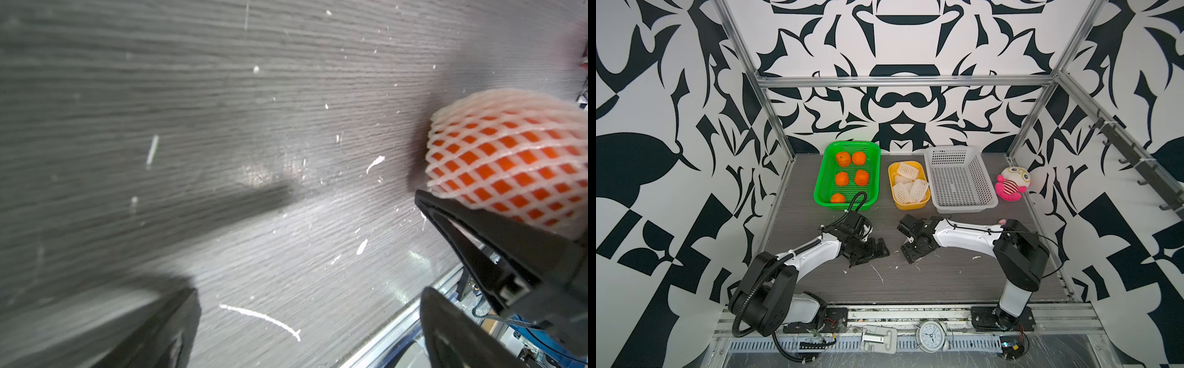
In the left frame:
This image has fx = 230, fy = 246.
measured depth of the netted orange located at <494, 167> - 4.7 inches
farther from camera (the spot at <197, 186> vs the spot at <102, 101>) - the spot at <197, 186>
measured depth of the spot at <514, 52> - 7.0 inches
